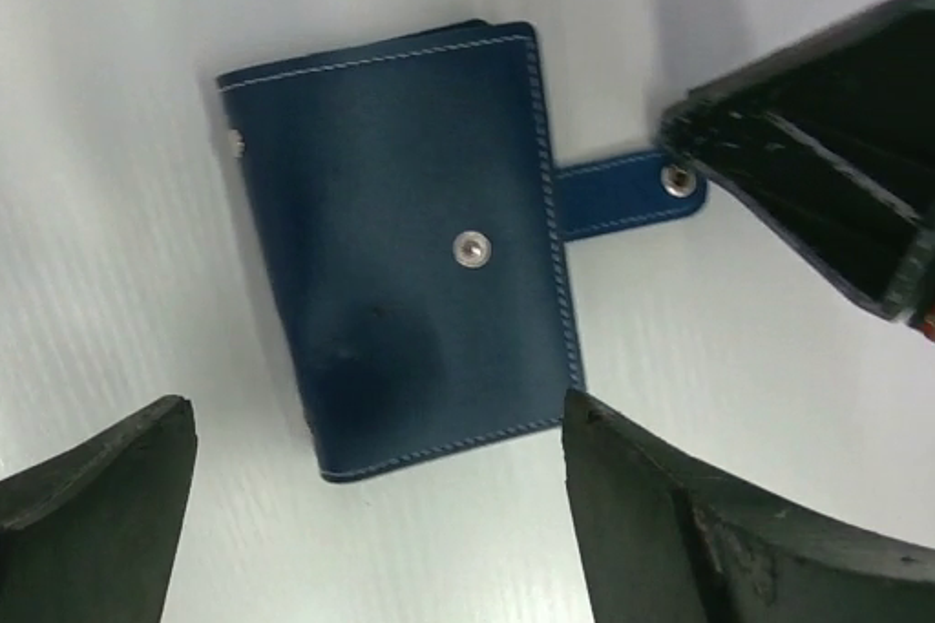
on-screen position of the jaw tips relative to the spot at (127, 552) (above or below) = above
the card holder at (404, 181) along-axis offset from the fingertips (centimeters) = 5.7
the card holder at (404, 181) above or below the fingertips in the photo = above
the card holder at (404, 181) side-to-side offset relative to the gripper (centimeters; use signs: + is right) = 0.7
